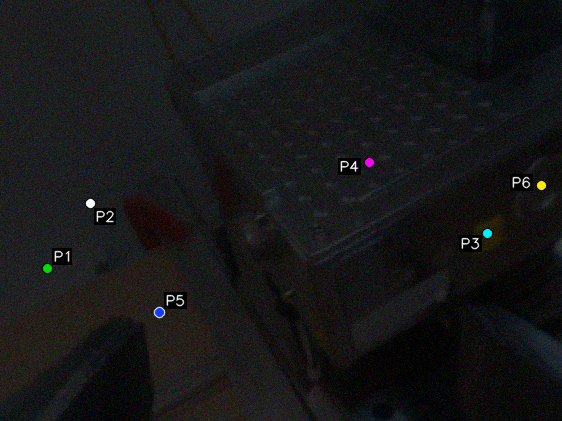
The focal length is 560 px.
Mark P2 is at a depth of 0.84m.
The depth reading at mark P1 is 0.84m.
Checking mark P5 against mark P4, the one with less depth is mark P4.
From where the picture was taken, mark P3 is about 0.32m away.
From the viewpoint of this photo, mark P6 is 0.33m away.
